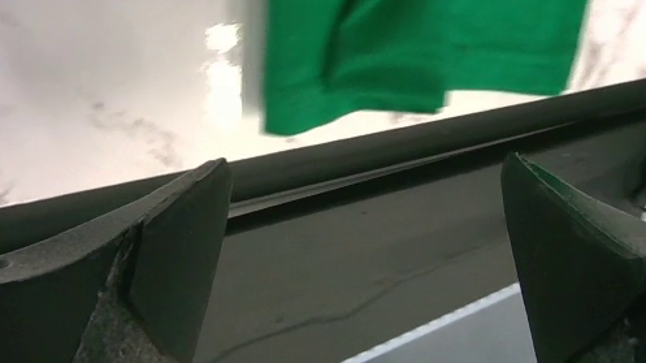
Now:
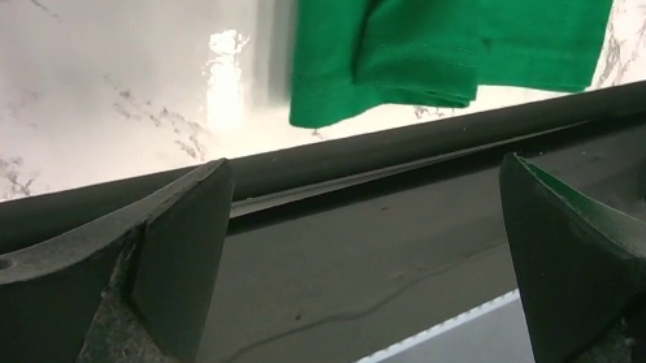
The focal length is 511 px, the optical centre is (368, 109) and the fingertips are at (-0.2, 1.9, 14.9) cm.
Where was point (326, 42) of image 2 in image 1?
[297, 51]
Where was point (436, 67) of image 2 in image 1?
[408, 74]
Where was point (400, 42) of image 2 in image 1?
[371, 51]
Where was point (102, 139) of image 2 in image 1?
[76, 150]
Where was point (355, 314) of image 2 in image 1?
[338, 315]
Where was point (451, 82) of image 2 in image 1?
[424, 89]
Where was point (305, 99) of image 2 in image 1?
[278, 107]
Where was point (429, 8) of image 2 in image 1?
[399, 17]
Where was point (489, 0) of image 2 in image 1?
[461, 7]
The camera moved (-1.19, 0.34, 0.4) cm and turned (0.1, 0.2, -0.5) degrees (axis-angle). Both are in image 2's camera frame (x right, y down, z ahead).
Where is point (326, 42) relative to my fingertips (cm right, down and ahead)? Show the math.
In image 1: (297, 51)
Lens distortion: small
With the camera's turn undone = (297, 51) rotated by (-0.1, -0.2, 0.5) degrees = (296, 51)
Parallax in x = 296 - 326 = -30 px
Pixels from centre = 296 - 368 = -72 px
Depth = (focal length × move right - pixels from centre × move ahead) / parallax = (511 × (-1.19) - (-72) × 0.4) / (-30) = (-608.09 - (-28.8)) / (-30) = -579.29 / (-30) = 19.3 cm
Right of the camera = (x - centre x) × depth / focal length = (326 - 368) × 19.3 / 511 = -1.6 cm
Down from the camera = (y - centre y) × depth / focal length = (42 - 109) × 19.3 / 511 = -2.5 cm
Offset = (right, down, depth) - fingertips = (-1.6, -2.5, 19.3) - (-0.2, 1.9, 14.9) = (-1.4, -4.4, 4.4) cm
Between the fingers? no
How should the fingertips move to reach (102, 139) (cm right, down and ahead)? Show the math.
In image 1: (76, 150)
Lens distortion: small
With the camera's turn undone = (76, 150) rotated by (-0.1, -0.2, 0.5) degrees = (73, 148)
Parallax in x = 73 - 102 = -29 px
Pixels from centre = 73 - 368 = -295 px
Depth = (focal length × move right - pixels from centre × move ahead) / parallax = (511 × (-1.19) - (-295) × 0.4) / (-29) = (-608.09 - (-118)) / (-29) = -490.09 / (-29) = 16.9 cm
Right of the camera = (x - centre x) × depth / focal length = (102 - 368) × 16.9 / 511 = -8.8 cm
Down from the camera = (y - centre y) × depth / focal length = (139 - 109) × 16.9 / 511 = 1.0 cm
Offset = (right, down, depth) - fingertips = (-8.8, 1.0, 16.9) - (-0.2, 1.9, 14.9) = (-8.6, -0.9, 2.0) cm
Between the fingers? no
